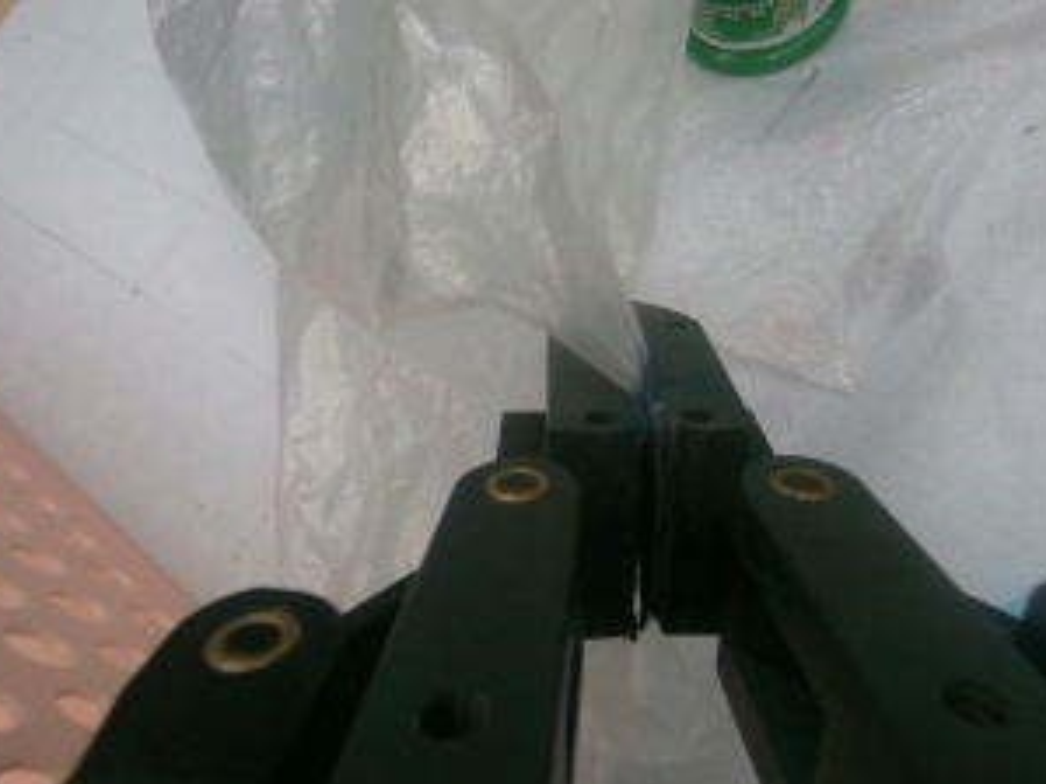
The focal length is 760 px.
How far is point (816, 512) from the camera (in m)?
0.074
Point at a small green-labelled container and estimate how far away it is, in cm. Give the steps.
Location: (753, 36)
Edge pixels: (690, 38), (830, 38)
Apparent size = 830 - 690 = 140 px
Real size ≈ 3.0 cm
Depth = focal length · real size / apparent size = 760 · 3.0 / 140 = 16.3 cm
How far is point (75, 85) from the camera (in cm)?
24.9
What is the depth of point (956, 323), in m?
0.136
